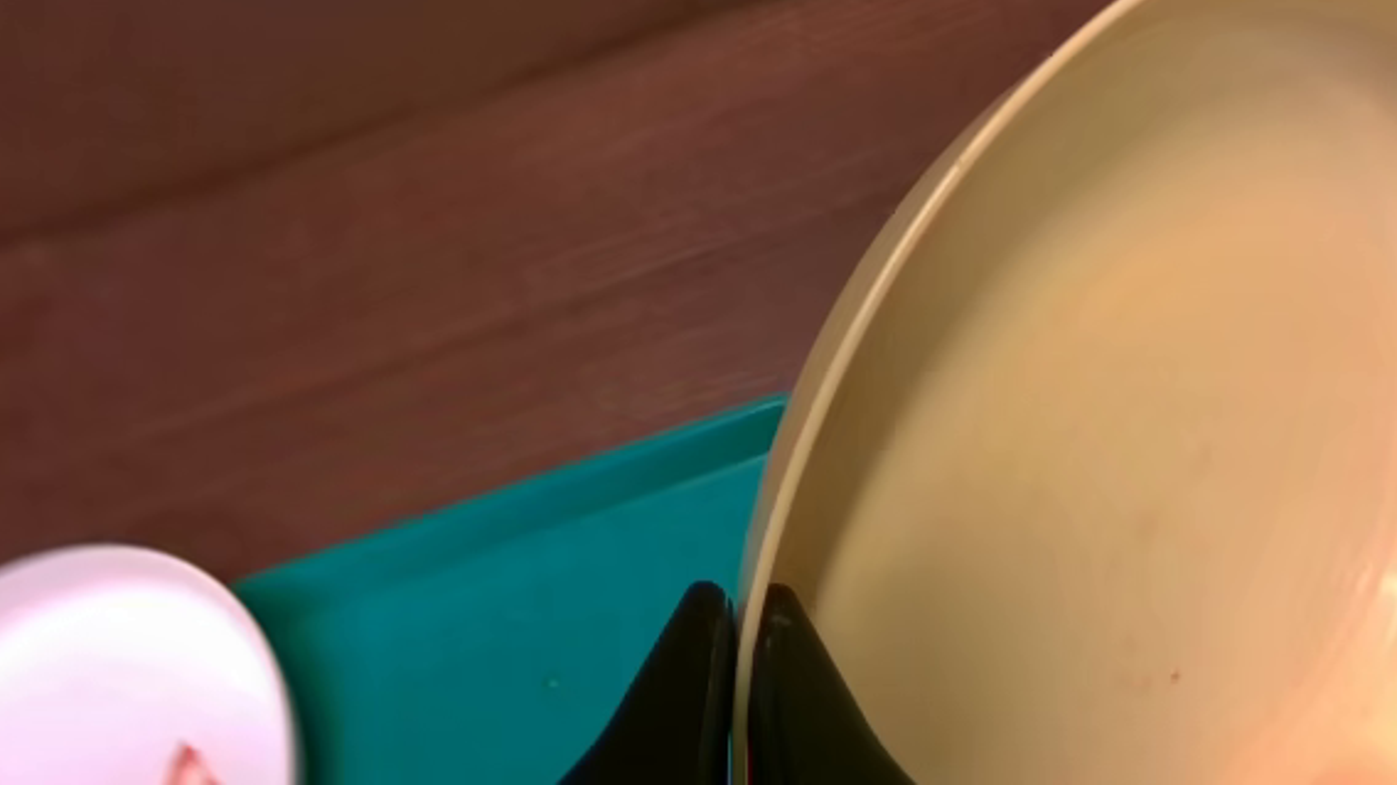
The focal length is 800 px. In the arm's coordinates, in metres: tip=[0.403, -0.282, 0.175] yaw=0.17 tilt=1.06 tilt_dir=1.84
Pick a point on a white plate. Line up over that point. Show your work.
White plate: at (111, 660)
Spot straight below the gripper: (832, 780)
Gap right in the picture ~ -0.261 m
Gap up in the picture ~ 0.038 m
Picture right, in the arm's axes = (cos(yaw), sin(yaw)) = (cos(0.17), sin(0.17)) = (0.986, 0.169)
Picture up, in the arm's axes = (-sin(yaw), cos(yaw)) = (-0.169, 0.986)
Move = gap right * picture right + gap up * picture up = -0.261 * (0.986, 0.169) + 0.038 * (-0.169, 0.986) = (-0.264, -0.007) m
Target = tip + move = (0.403, -0.282) + (-0.264, -0.007) = (0.139, -0.289) m
Distance to move = sqrt((-0.264)**2 + (-0.007)**2) = 0.264 m
Already lined up (within 0.02 m)? 0.264 >= 0.02, so no
